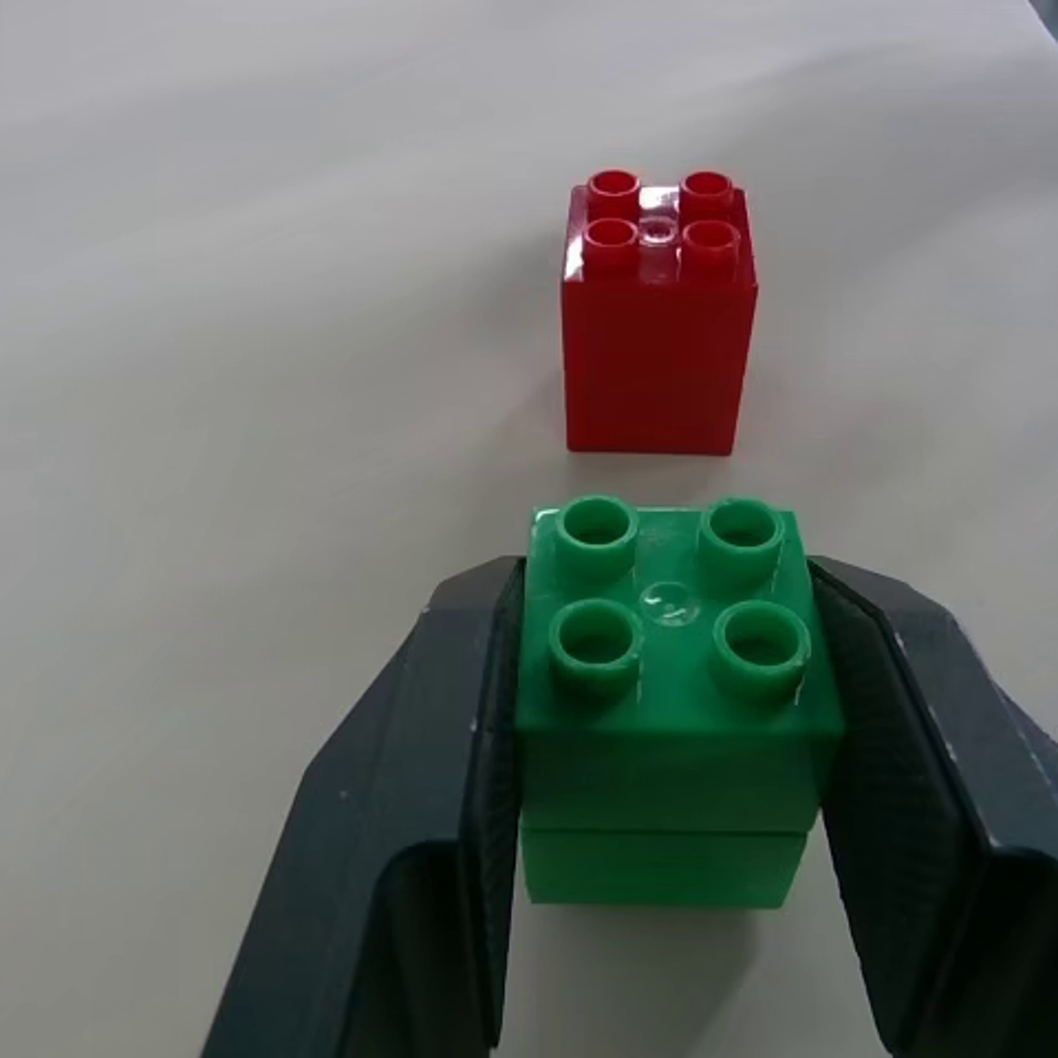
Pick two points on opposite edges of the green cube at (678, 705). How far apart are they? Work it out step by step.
Real size: about 4.5 cm
Edges: (675, 904), (682, 510)
Size in the image = sqrt((682 - 675)^2 + (904 - 510)^2) = 394 px
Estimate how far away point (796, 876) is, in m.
0.106
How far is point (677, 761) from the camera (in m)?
0.080
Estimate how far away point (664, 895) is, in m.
0.098
